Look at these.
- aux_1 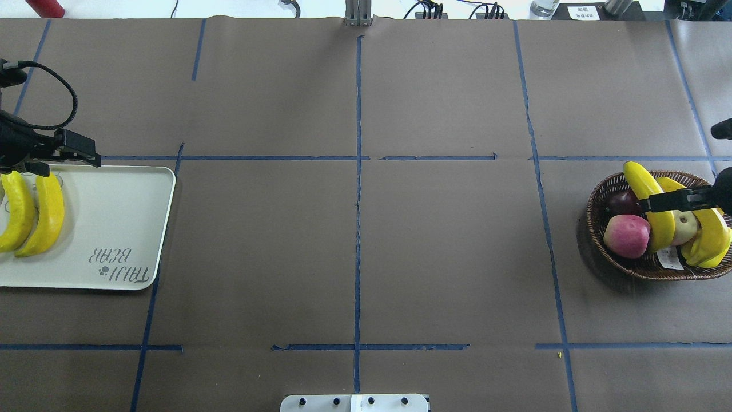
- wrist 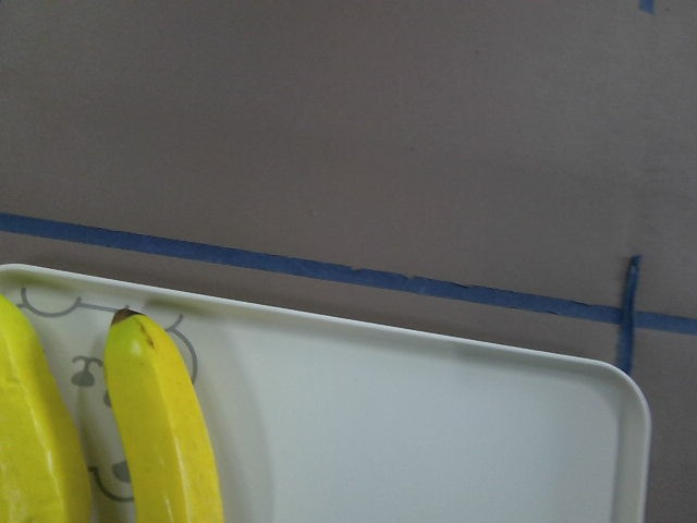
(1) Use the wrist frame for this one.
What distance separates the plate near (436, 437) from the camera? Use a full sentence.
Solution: The camera is separated from the plate near (436, 437) by 0.281 metres.
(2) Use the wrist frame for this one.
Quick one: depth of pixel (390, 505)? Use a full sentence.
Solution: The camera is separated from pixel (390, 505) by 0.275 metres.
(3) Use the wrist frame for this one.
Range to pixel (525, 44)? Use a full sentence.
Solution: Seen from the camera, pixel (525, 44) lies at a depth of 0.312 metres.
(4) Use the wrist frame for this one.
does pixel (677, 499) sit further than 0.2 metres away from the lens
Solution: yes
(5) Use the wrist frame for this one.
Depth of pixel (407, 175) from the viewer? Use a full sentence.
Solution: Pixel (407, 175) has a depth from the camera of 0.297 metres.
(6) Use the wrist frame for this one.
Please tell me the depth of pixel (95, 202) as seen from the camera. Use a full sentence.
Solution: The camera's distance to pixel (95, 202) comes out to 0.290 metres.
